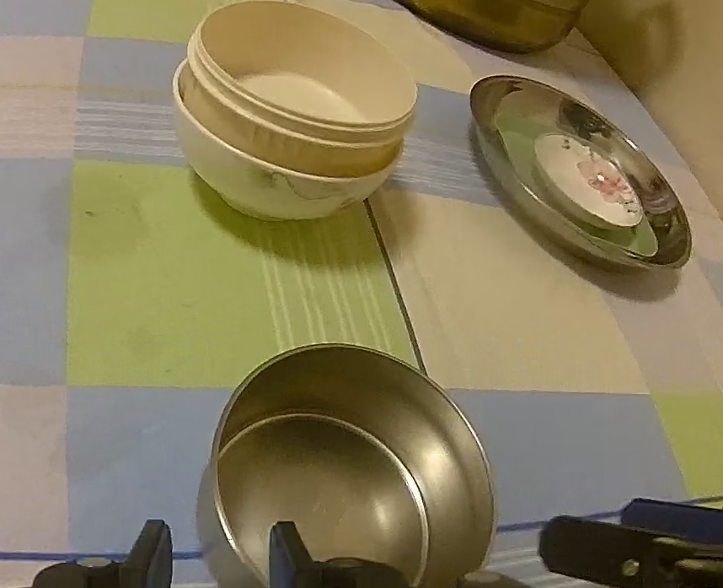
<question>At which pixel can you see a small flowered dish, and how far away, in m?</question>
<answer><591, 181>, 0.51 m</answer>
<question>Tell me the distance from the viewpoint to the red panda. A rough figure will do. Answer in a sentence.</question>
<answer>This image doesn't seem to have a red panda in it.</answer>
<question>How much distance separates the camera from the steel bowl at pixel <350, 489>? A rough figure will do. Tell me briefly.</question>
<answer>Maybe 0.26 m.</answer>
<question>What's the range from the camera to the surface at <457, 88>? A rough figure will do. Tell me briefly.</question>
<answer>It's roughly 0.55 m from the lens.</answer>
